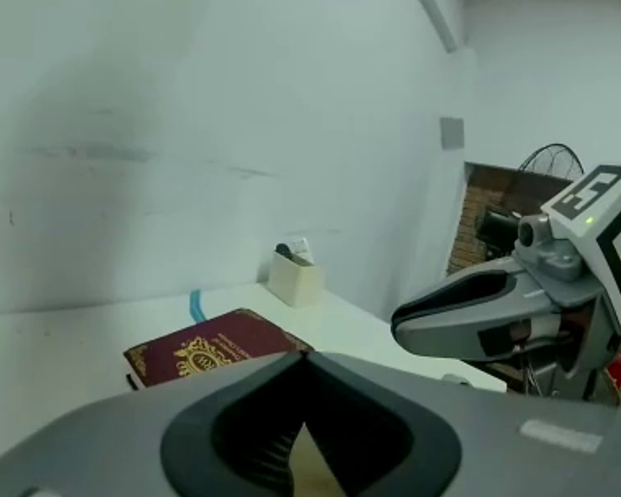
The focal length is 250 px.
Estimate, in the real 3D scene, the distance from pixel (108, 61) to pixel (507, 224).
About 119.4 centimetres.
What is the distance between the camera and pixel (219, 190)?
About 49.0 centimetres.
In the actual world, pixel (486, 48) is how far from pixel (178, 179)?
About 203.6 centimetres.
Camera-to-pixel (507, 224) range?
About 78.5 centimetres.
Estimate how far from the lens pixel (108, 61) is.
About 26.2 centimetres.
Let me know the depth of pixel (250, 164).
About 52.3 centimetres.
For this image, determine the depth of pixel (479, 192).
About 151.3 centimetres.
